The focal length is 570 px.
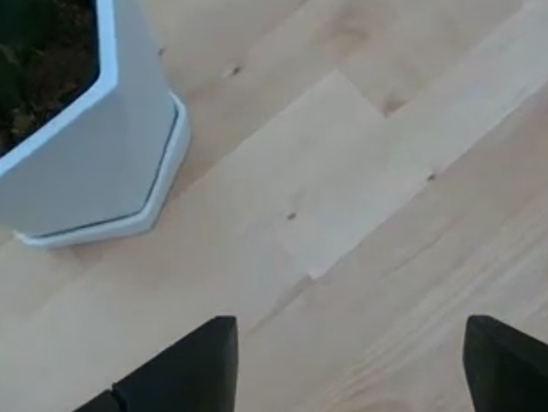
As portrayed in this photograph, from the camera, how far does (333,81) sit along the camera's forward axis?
1.172 ft

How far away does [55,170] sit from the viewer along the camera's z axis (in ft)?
0.773

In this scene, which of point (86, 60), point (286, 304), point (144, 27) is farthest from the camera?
point (286, 304)

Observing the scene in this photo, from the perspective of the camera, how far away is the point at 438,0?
0.366 metres

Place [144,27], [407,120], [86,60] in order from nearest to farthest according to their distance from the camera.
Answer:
[86,60] < [144,27] < [407,120]

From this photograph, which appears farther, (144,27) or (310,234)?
(310,234)

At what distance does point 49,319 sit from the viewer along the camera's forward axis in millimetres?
333

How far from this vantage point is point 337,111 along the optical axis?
1.152ft

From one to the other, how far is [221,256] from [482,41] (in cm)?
20.9

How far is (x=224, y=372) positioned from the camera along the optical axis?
0.301 ft

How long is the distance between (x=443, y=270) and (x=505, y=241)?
0.130 ft

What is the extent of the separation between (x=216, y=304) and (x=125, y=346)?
0.057 metres

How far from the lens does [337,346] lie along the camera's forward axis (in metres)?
0.311

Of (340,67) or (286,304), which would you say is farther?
(340,67)

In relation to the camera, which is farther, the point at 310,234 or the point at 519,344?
the point at 310,234

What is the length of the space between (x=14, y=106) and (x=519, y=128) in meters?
0.270

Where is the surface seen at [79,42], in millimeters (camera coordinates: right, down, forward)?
(-83, -70, 254)

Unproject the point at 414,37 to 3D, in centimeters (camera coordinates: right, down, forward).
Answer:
(8.9, -10.5, 36.0)

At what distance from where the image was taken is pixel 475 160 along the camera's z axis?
33.3 centimetres

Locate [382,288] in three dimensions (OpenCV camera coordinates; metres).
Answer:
(0.062, 0.047, 0.317)

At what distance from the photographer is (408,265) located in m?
0.319

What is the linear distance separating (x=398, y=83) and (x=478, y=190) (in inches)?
3.26

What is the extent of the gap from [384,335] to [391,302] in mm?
19
